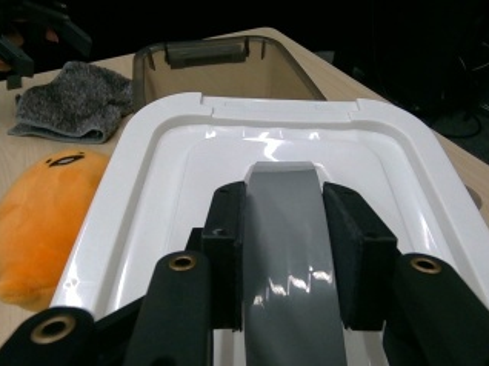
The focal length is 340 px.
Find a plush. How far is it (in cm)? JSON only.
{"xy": [40, 211], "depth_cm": 23.7}
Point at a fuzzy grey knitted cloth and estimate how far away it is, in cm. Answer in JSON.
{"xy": [73, 109], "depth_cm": 45.0}
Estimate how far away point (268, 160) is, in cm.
16.9
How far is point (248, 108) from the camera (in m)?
0.189
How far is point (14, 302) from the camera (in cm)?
21.5
